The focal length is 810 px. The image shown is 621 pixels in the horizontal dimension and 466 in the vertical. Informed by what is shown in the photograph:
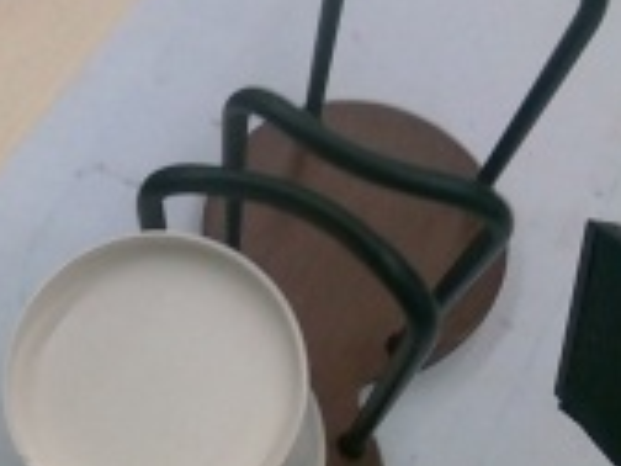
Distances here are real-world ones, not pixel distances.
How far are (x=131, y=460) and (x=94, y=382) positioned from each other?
0.02 metres

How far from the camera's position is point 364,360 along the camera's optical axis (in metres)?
0.28

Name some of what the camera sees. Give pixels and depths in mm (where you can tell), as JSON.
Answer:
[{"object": "top cup", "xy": [160, 382], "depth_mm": 140}, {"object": "black wire hoops", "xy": [408, 197]}]

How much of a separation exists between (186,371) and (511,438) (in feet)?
0.56

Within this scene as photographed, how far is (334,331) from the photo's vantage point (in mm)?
279

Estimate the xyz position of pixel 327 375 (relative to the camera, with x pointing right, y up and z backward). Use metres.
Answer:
(0.004, -0.047, -0.272)

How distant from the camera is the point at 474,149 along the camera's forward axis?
0.33 metres

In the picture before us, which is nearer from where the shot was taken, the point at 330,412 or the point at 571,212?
the point at 330,412

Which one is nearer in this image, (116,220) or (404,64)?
(116,220)

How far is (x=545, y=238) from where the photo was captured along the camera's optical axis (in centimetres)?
31.4

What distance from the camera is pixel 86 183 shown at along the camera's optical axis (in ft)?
1.00

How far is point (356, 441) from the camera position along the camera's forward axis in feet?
0.82

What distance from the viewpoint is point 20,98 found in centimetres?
34.2

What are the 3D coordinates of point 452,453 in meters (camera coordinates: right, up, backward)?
(0.045, -0.073, -0.277)

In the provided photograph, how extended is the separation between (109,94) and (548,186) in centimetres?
17.4

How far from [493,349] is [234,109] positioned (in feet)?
0.50

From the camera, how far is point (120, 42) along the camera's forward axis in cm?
33.3

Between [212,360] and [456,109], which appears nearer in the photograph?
[212,360]
